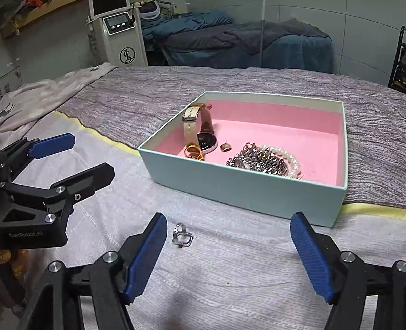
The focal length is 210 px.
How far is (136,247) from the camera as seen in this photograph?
8.4cm

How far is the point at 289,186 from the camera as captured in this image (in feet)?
0.47

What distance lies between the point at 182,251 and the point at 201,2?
9.338 feet

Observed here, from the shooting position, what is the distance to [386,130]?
0.22 meters

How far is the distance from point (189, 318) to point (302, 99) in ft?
0.86

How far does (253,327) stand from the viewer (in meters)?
0.10

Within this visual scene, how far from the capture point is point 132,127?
376 mm

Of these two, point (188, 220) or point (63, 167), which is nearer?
point (188, 220)

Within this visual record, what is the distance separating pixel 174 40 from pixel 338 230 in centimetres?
173.1

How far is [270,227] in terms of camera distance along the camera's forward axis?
165 millimetres

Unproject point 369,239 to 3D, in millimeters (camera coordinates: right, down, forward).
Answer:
(130, 62, 118)

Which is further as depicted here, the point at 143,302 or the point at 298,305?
the point at 143,302

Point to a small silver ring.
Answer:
(182, 236)

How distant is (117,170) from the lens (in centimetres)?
27.8

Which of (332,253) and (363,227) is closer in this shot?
(332,253)

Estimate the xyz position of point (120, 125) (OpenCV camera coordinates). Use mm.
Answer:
(-166, -76, 389)

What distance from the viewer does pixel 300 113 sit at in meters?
0.25

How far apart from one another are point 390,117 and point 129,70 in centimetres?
80.9
